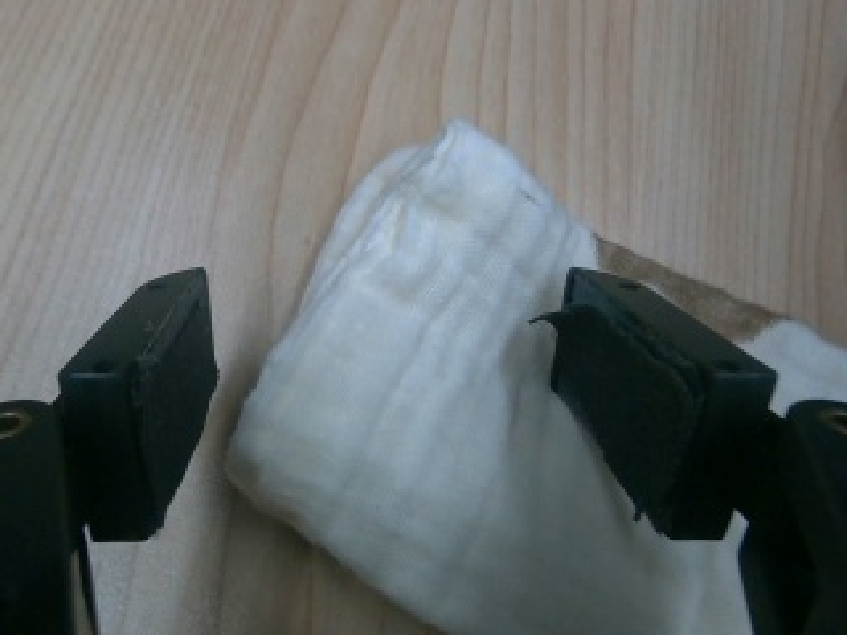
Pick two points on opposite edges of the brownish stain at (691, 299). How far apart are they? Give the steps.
Actual size ≈ 3.3 cm
Opposite edges: (599, 259), (762, 330)
Size in pixels = √((762 - 599)² + (330 - 259)²) = 178 px
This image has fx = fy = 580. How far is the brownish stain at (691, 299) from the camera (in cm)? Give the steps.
Distance = focal length × actual size / size in pixels = 580 × 3.3 / 178 = 10.8 cm
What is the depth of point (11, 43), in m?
0.138
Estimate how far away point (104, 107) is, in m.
0.132
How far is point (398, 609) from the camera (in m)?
0.099
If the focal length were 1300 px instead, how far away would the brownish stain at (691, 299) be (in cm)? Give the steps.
Distance = focal length × actual size / size in pixels = 1300 × 3.3 / 178 = 24.1 cm
